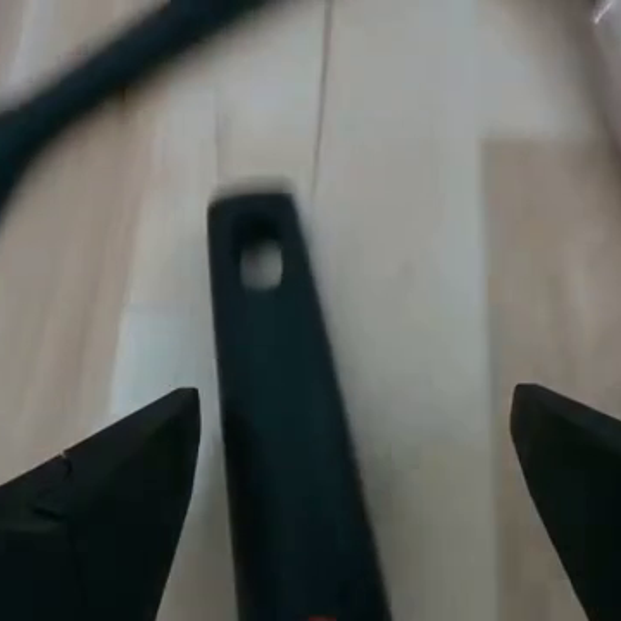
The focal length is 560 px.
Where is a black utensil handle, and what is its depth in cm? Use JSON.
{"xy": [302, 537], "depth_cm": 10.5}
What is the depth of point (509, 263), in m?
0.142
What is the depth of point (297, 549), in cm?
10.4
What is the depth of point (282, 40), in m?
0.164
